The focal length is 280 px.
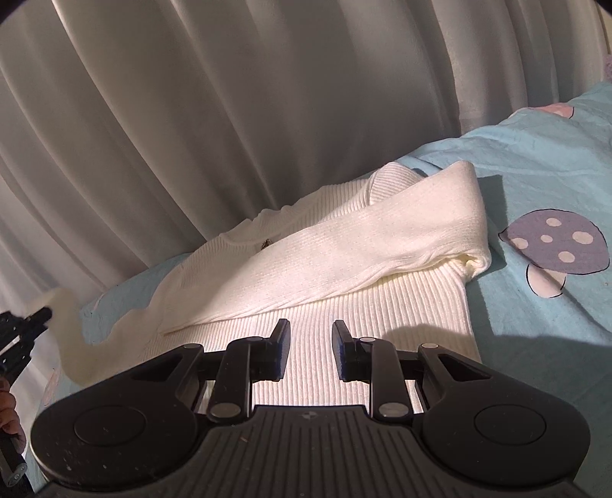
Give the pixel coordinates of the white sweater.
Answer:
[329, 268]

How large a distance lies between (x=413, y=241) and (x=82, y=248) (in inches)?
26.50

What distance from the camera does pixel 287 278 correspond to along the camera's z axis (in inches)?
10.27

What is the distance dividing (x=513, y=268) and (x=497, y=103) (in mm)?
357

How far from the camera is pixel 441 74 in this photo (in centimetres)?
33.6

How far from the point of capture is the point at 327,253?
10.12 inches

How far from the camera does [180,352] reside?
8.1 centimetres

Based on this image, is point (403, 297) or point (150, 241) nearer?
point (403, 297)

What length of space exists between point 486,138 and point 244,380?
0.384m

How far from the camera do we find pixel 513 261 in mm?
166

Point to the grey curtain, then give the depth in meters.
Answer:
(191, 115), 0.374 meters

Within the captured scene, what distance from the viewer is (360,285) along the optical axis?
0.220 metres

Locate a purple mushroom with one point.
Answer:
(559, 241)

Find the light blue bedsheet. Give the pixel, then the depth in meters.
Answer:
(536, 161), 0.220 meters

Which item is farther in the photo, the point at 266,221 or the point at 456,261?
the point at 266,221

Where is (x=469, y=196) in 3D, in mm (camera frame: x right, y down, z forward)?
(131, -51, 204)

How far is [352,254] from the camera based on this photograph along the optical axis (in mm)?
244

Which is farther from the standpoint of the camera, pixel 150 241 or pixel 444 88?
pixel 150 241

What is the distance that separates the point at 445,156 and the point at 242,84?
0.293 meters

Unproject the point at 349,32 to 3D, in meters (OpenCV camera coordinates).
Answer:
(0.055, -0.316, 0.304)

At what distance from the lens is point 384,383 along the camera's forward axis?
0.068 m
